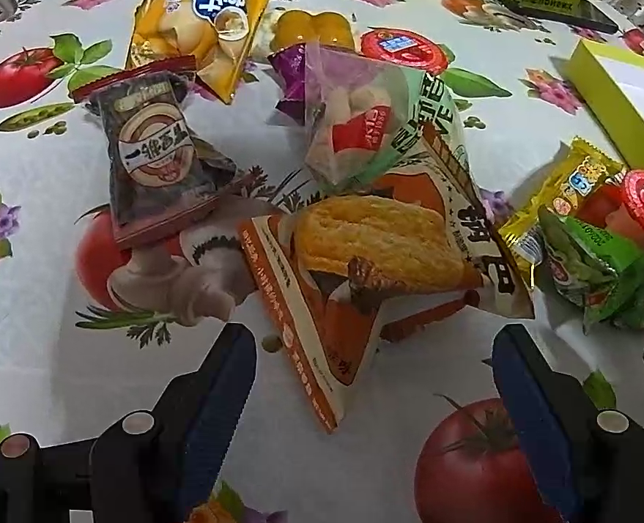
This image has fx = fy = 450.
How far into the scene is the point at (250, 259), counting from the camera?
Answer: roughly 17.8 cm
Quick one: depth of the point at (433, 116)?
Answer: roughly 17.8 cm
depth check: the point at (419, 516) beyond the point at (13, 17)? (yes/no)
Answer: no
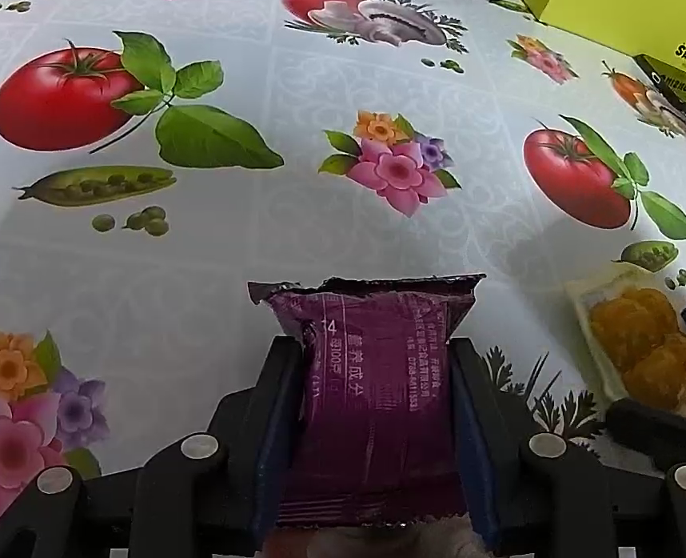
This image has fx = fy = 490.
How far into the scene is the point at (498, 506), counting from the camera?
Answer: roughly 7.1 cm
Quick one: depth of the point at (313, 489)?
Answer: roughly 10.3 cm
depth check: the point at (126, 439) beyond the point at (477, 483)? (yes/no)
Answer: yes
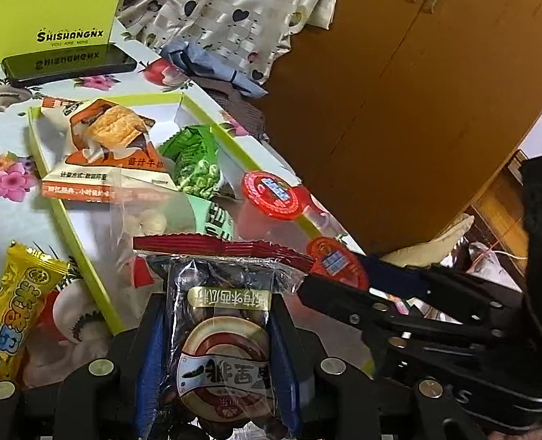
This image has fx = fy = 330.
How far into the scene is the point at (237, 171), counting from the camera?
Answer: roughly 27.9 cm
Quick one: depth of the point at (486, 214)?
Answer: roughly 107.8 cm
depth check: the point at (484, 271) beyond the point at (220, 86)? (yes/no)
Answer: yes
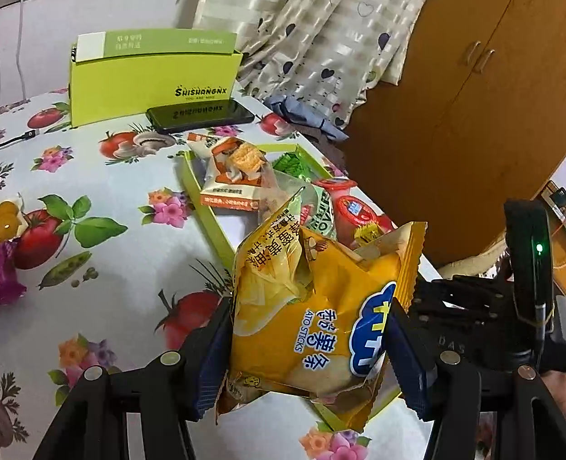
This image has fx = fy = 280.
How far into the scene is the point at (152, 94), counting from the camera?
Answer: roughly 34.4 cm
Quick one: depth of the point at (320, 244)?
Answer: roughly 10.3 cm
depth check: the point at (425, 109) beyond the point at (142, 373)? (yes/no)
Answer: yes
